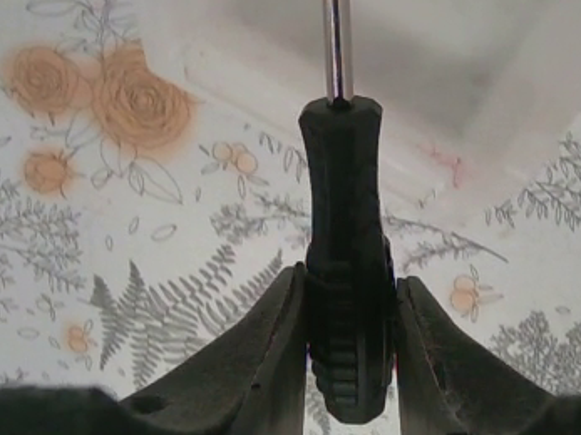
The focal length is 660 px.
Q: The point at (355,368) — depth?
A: Depth: 141 millimetres.
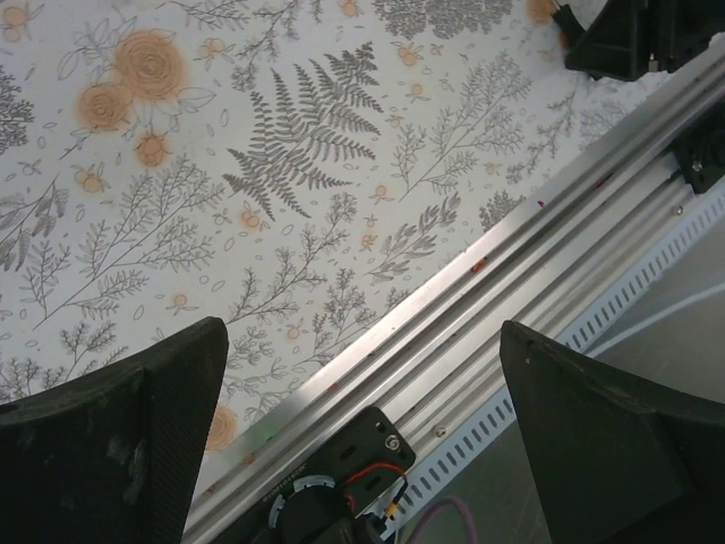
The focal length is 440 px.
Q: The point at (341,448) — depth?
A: Depth: 374 millimetres.
